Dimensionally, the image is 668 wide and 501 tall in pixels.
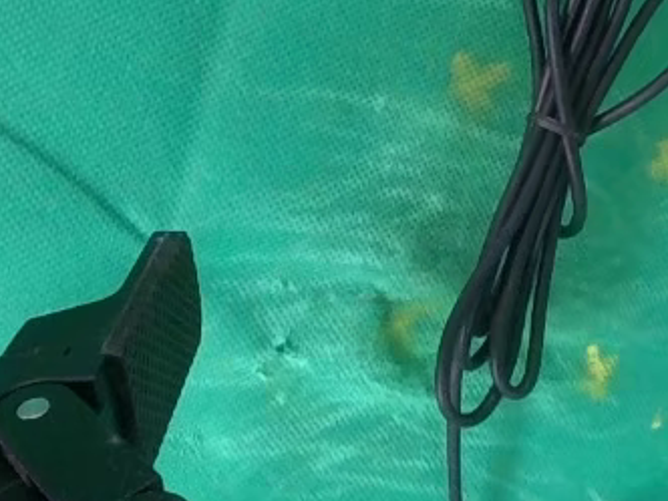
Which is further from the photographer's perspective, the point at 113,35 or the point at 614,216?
the point at 614,216

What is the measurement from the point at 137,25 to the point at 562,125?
90mm

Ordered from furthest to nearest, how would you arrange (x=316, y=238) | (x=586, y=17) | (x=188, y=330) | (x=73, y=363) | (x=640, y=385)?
(x=640, y=385) > (x=316, y=238) > (x=586, y=17) > (x=188, y=330) > (x=73, y=363)

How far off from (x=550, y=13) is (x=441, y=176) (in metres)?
0.04

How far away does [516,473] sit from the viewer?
9.15 inches

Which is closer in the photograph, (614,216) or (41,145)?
(41,145)

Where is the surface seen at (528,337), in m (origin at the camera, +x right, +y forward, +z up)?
(0.043, 0.193, -0.019)

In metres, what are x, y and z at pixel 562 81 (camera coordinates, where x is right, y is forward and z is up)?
(0.048, 0.179, 0.035)

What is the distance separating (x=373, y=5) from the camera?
7.33 inches

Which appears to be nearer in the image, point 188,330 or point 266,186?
point 188,330

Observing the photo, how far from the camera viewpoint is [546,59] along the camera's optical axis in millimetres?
186

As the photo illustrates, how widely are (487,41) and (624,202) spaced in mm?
55

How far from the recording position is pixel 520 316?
19.0 centimetres

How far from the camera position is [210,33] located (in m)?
0.18

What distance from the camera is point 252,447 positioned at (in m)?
0.21

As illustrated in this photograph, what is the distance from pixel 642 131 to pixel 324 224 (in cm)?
8.1

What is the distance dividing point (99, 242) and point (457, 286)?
0.08 m

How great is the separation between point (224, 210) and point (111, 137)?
28mm

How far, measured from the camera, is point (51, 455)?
97 millimetres

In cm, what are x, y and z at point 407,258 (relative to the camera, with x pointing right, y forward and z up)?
(1.8, 20.6, -0.2)

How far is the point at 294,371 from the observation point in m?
0.21

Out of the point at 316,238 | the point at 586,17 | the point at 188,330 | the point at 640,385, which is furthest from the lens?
the point at 640,385

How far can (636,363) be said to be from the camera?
0.23 metres
